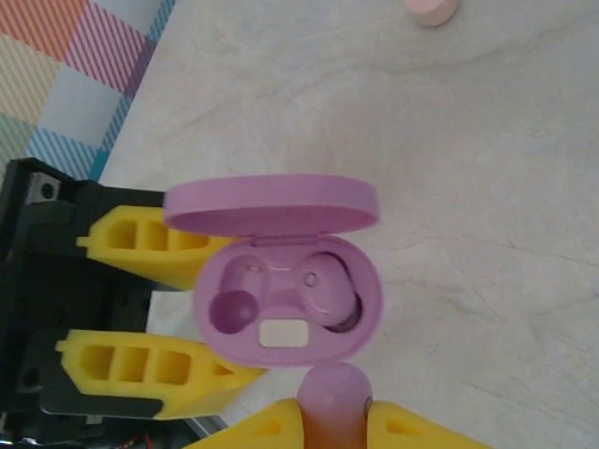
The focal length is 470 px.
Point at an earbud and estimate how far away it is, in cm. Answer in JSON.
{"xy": [331, 304], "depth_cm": 13.2}
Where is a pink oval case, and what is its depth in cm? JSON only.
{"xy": [257, 316], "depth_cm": 14.3}
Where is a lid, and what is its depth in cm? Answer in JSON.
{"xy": [284, 204], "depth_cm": 11.1}
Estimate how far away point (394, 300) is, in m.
0.365
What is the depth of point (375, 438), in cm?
7.4
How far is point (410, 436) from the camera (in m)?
0.075
